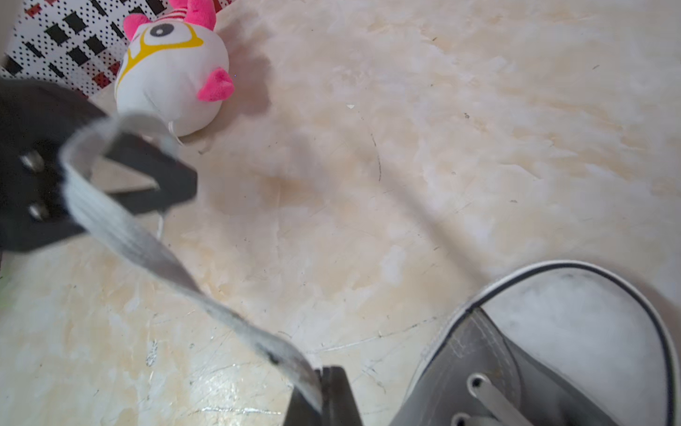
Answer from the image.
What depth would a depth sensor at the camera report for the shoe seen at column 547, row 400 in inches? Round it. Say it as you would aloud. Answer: Five inches.
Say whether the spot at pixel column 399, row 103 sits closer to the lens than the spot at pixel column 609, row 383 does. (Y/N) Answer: N.
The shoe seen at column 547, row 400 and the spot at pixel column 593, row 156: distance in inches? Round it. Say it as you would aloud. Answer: Six inches.
